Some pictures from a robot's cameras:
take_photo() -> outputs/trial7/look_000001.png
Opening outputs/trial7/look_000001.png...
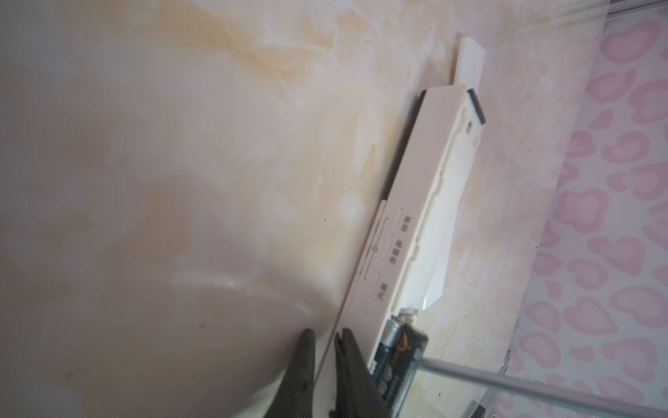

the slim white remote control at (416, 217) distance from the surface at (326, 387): 7.8 centimetres.
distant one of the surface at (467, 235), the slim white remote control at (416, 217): The surface at (467, 235).
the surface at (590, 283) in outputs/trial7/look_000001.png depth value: 49.1 centimetres.
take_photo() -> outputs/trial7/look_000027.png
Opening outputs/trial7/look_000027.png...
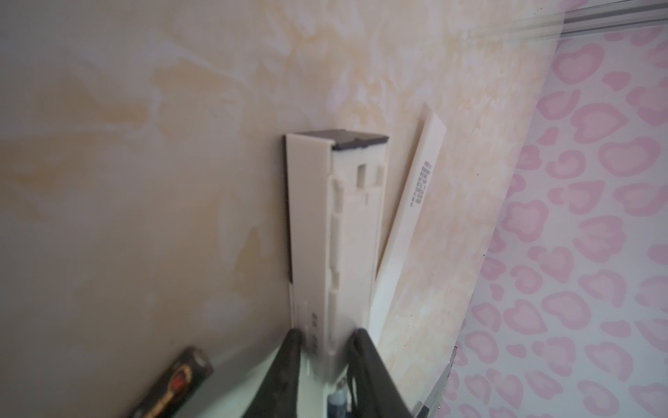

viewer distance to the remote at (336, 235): 6.9 centimetres.
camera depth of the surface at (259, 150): 6.8 centimetres.
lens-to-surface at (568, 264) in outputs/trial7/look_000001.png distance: 51.3 centimetres.
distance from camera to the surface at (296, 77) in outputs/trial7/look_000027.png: 7.1 centimetres.
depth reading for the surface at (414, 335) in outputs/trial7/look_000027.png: 25.4 centimetres.
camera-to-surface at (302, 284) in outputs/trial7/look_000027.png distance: 8.4 centimetres.
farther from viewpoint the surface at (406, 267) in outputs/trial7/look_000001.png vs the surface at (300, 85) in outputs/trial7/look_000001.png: The surface at (406, 267) in outputs/trial7/look_000001.png.
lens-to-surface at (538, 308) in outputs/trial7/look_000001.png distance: 54.8 centimetres.
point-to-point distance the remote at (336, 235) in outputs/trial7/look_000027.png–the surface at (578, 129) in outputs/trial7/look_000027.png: 67.9 centimetres.
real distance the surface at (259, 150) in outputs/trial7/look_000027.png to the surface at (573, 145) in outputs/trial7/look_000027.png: 68.7 centimetres.
